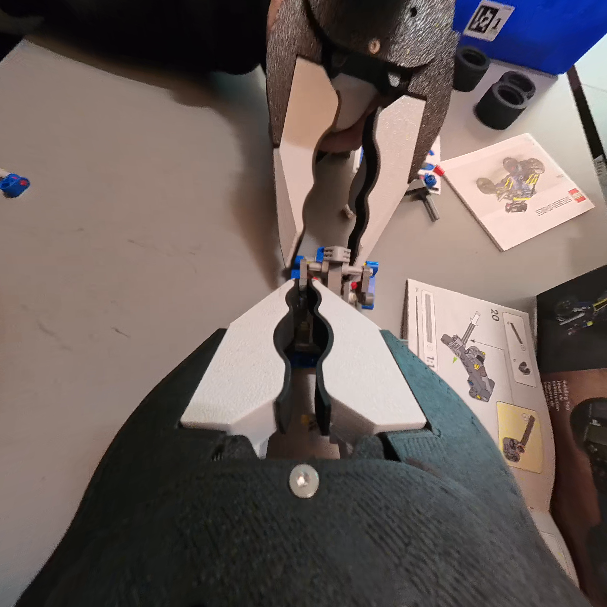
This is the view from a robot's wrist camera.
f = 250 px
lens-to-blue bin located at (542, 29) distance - 29.7 cm.
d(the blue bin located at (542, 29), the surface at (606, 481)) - 45.9 cm.
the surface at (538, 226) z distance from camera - 23.7 cm.
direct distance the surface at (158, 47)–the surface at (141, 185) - 13.7 cm.
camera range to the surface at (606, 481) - 13.5 cm.
